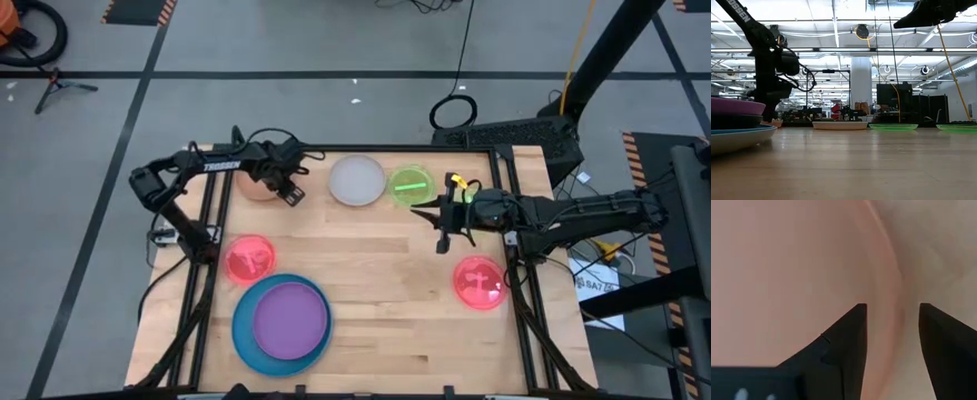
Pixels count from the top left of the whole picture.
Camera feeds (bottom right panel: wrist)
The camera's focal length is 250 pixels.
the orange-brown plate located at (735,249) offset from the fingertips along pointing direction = 2.2 centimetres
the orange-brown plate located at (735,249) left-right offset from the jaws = Left: 7.5 centimetres
